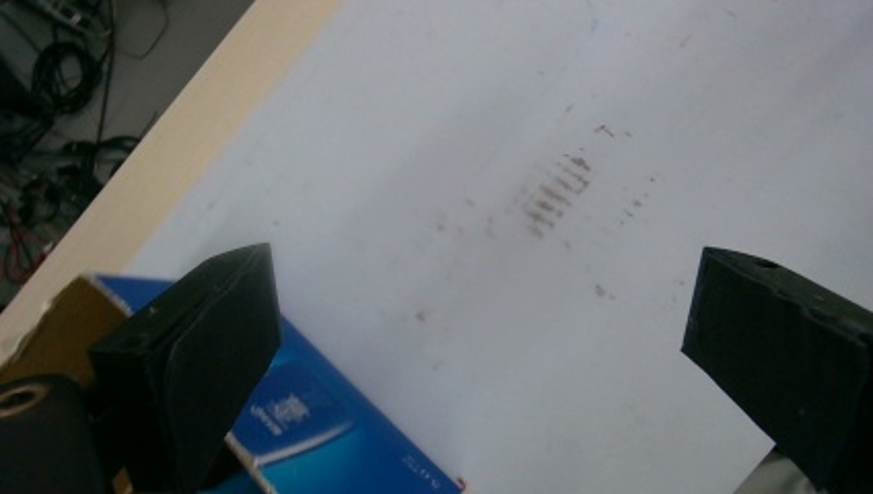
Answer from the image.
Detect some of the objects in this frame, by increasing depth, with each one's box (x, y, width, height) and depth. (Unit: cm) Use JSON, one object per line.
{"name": "blue cardboard box", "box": [93, 276, 368, 218], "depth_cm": 26.6}
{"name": "black cable", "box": [95, 136, 45, 43], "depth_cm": 124.4}
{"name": "black cable", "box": [0, 109, 54, 56], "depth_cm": 126.5}
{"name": "black cable", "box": [31, 41, 70, 74], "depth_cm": 127.4}
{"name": "black cable", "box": [95, 0, 20, 146], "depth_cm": 128.9}

